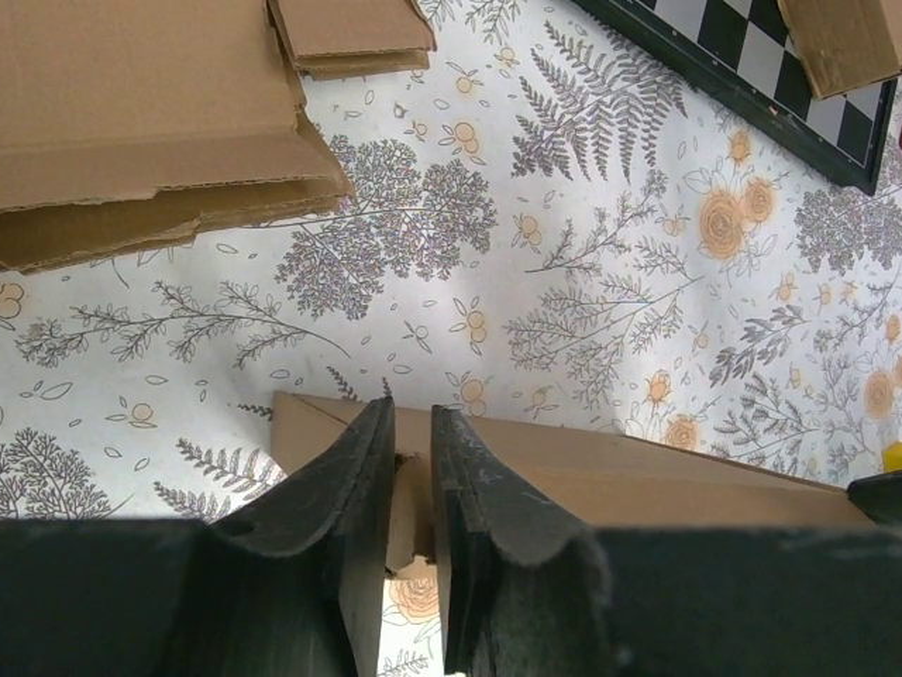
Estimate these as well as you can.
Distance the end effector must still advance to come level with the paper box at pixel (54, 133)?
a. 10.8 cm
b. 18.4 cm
a. 10.8 cm

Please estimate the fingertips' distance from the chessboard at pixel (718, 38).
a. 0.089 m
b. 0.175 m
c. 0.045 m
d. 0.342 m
d. 0.342 m

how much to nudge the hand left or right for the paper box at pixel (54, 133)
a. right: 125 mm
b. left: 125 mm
b. left: 125 mm

